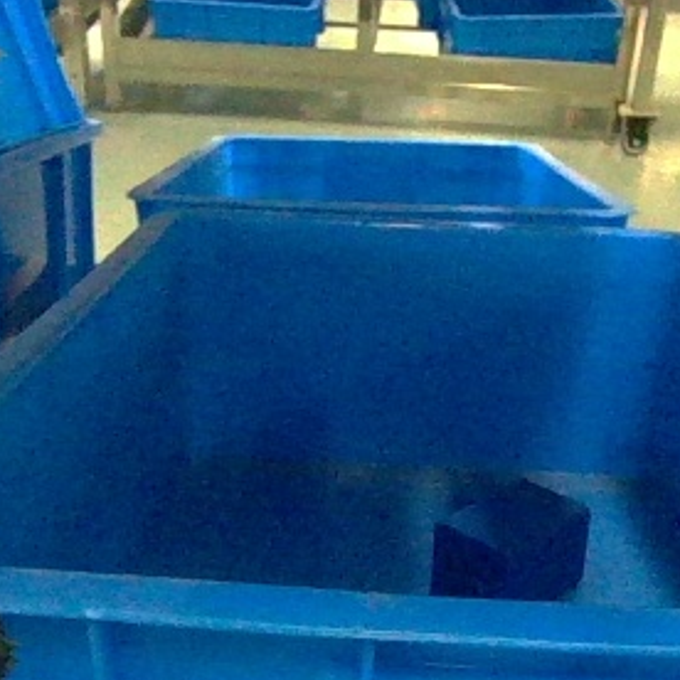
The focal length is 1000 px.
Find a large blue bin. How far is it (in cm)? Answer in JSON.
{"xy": [474, 181], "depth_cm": 98.9}
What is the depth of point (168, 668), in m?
0.191
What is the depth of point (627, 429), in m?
0.604
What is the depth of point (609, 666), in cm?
18.6
